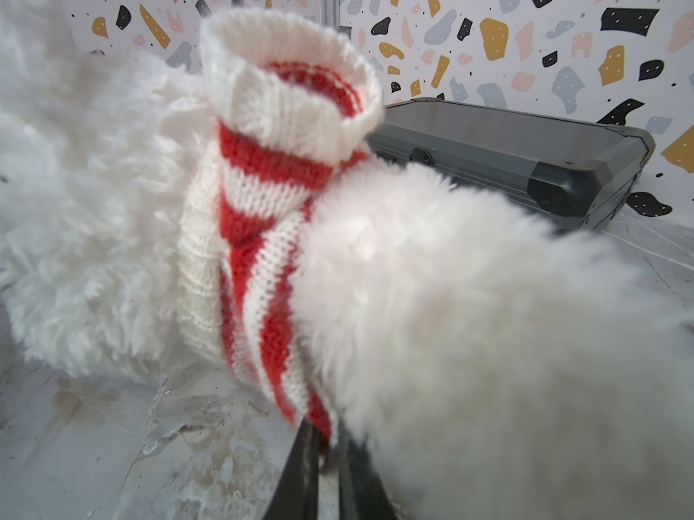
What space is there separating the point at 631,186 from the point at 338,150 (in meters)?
0.451

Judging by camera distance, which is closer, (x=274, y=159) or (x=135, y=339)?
(x=274, y=159)

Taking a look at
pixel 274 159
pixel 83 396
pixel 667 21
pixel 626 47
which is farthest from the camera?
pixel 626 47

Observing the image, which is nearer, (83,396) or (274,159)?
(274,159)

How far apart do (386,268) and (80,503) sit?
22.3cm

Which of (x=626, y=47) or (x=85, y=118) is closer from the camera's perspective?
(x=85, y=118)

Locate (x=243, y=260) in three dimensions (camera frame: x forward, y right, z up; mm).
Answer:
(73, -26, 0)

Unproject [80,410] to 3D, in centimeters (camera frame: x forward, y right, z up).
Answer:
(19.7, -18.9, -9.9)

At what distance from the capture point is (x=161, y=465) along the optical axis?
17.3 cm

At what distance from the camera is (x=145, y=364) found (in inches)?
3.60

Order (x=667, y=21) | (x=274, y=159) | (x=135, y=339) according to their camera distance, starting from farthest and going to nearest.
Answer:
1. (x=667, y=21)
2. (x=135, y=339)
3. (x=274, y=159)

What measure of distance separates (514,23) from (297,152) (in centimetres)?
57.5

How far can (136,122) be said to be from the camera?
0.266ft

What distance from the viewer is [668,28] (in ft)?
1.208

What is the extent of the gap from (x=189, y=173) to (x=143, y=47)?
22.74 inches

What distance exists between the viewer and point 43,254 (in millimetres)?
77

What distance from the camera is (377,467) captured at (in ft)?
0.214

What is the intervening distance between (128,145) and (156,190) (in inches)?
0.56

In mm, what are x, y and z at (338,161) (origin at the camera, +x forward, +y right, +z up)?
(71, -2, 23)

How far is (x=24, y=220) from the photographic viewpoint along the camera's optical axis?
0.074 metres

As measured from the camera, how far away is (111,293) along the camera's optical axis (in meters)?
0.082

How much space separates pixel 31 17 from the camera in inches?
2.66
